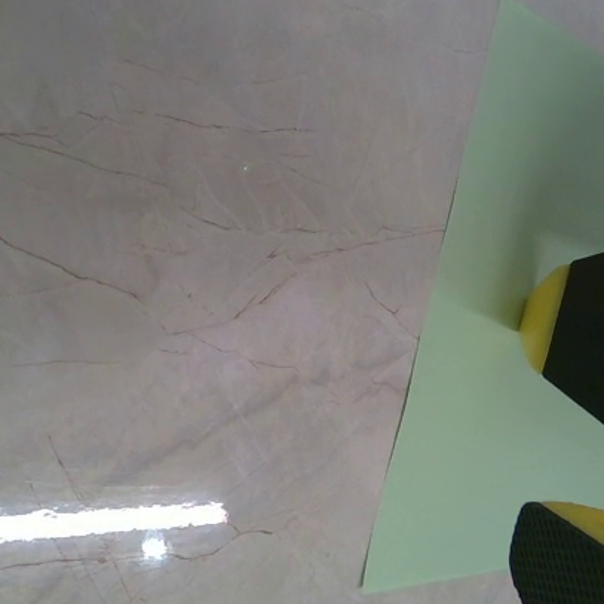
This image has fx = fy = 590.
The distance from the gripper fingertips to the green paper @ (x=582, y=163) is what? Answer: 0.199 m
